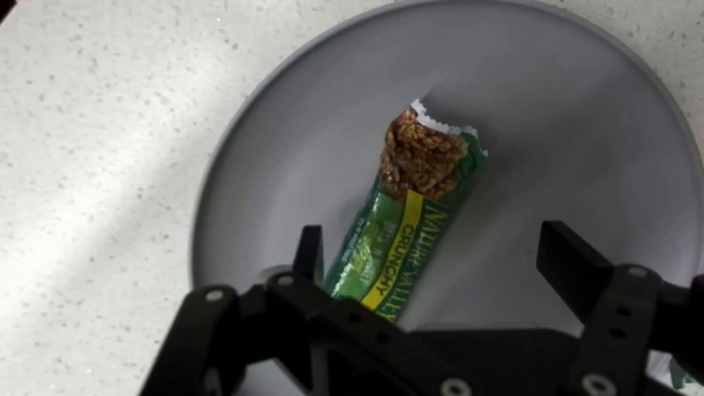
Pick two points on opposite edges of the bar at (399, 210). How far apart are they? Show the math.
Physical size: about 4.0 cm
Opposite edges: (368, 195), (444, 232)
Size in the image = sqrt((444 - 368)^2 + (232 - 195)^2) = 85 px
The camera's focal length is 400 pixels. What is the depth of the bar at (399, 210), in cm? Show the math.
Distance from the camera = focal length * physical size / size in the image = 400 * 4.0 / 85 = 18.8 cm
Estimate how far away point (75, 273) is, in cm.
20.7
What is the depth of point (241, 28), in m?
0.186
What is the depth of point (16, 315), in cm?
21.0
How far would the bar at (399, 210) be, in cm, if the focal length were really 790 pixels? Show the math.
Distance from the camera = focal length * physical size / size in the image = 790 * 4.0 / 85 = 37.2 cm
